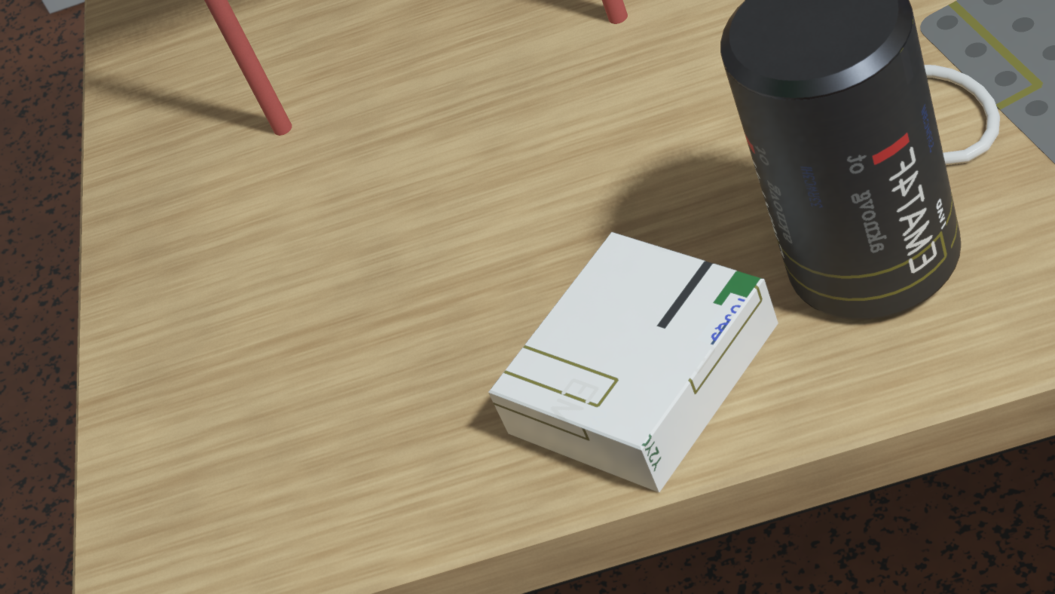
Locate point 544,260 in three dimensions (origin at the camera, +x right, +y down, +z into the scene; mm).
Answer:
(7, -15, 848)

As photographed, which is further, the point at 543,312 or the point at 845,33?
the point at 543,312

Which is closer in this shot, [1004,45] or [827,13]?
[827,13]

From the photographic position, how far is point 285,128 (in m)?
0.95

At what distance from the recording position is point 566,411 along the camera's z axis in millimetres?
755

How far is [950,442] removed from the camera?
0.75 metres

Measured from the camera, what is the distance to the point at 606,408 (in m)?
0.75

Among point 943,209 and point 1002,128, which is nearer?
point 943,209

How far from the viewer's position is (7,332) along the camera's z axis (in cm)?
236.8

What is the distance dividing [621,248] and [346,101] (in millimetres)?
205

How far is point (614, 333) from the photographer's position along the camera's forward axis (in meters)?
0.77

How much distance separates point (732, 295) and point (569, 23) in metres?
0.22

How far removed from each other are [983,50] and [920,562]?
102.6 centimetres

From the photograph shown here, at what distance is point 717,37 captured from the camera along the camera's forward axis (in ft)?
2.98

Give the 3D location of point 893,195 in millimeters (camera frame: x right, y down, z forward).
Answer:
(127, -35, 729)

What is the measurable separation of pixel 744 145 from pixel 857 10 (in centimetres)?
15.7

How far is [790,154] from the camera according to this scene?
717mm
